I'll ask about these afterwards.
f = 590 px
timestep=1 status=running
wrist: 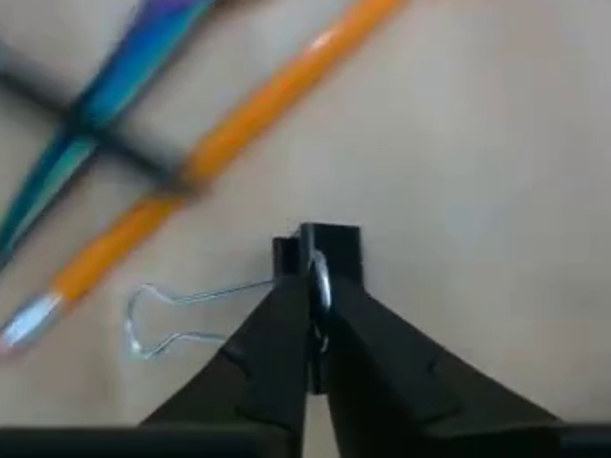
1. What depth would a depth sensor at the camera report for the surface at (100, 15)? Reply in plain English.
Judging by eye, the surface at (100, 15) is 0.151 m from the camera.
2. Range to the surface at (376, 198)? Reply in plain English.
The surface at (376, 198) appears at a camera distance of 0.132 m.
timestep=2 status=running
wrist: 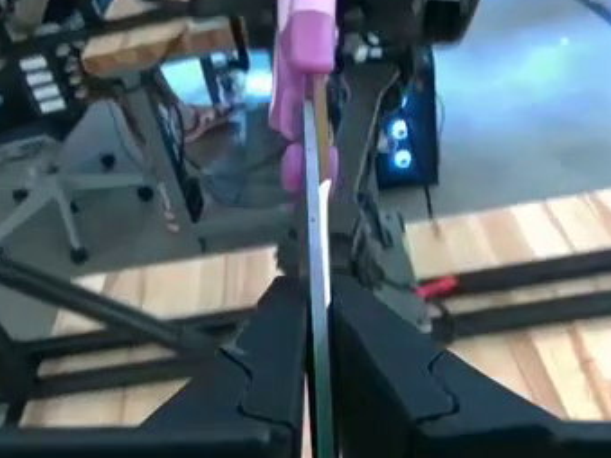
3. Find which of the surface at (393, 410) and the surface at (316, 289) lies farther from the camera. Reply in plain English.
Of the two, the surface at (393, 410) and the surface at (316, 289), the farther is the surface at (316, 289).
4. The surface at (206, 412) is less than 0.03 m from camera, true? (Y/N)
N
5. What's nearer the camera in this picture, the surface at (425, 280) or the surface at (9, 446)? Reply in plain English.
In the depth comparison of the surface at (425, 280) and the surface at (9, 446), the closer one is the surface at (9, 446).
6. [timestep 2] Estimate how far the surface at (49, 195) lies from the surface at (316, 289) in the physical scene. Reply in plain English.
The surface at (316, 289) and the surface at (49, 195) are 2.231 m apart.
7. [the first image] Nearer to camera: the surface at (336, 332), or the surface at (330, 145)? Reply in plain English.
Weighing the surface at (336, 332) against the surface at (330, 145) for camera distance, the nearer is the surface at (336, 332).
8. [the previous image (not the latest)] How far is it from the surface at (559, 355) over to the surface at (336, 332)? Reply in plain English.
Going straight from the surface at (559, 355) to the surface at (336, 332) covers 0.056 m.
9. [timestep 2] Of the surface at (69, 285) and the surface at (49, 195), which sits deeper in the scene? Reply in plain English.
When the surface at (69, 285) and the surface at (49, 195) are compared by camera distance, the farther is the surface at (49, 195).
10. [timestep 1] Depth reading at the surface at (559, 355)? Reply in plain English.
Along the camera's viewing axis, the surface at (559, 355) is 0.121 m out.
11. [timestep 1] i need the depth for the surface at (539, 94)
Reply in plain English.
The depth of the surface at (539, 94) is 0.130 m.
